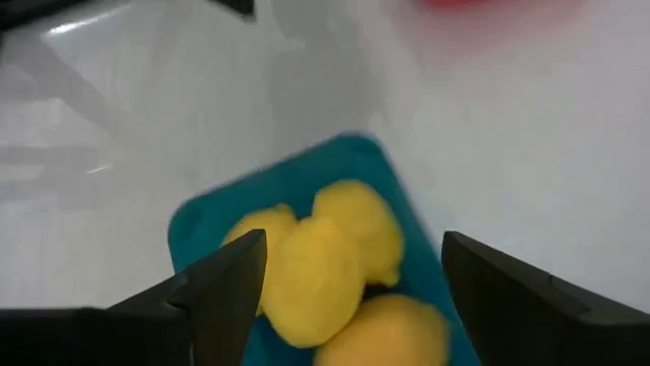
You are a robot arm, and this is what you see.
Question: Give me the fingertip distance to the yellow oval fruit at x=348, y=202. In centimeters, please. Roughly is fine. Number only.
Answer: 8

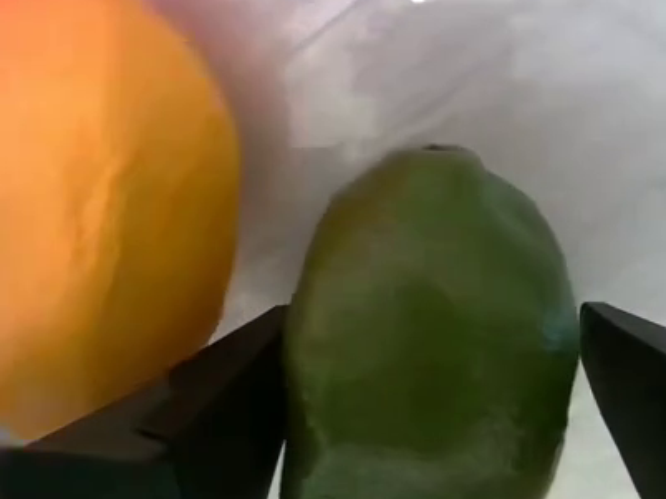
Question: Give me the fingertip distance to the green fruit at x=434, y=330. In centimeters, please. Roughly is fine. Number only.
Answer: 3

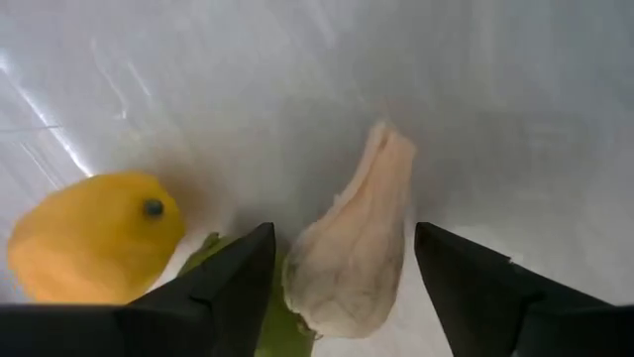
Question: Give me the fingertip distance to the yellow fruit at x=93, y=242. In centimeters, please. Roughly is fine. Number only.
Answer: 8

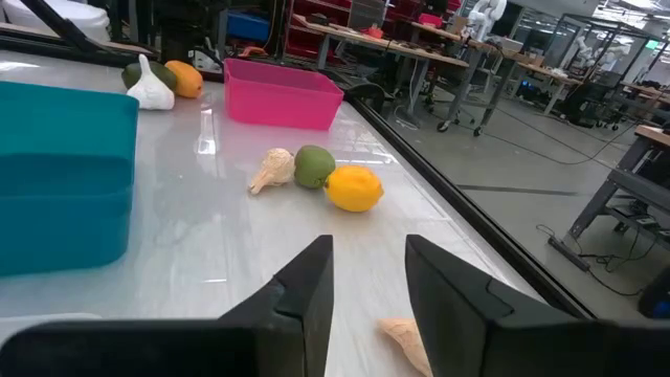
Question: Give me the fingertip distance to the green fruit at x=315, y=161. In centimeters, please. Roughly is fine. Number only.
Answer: 29

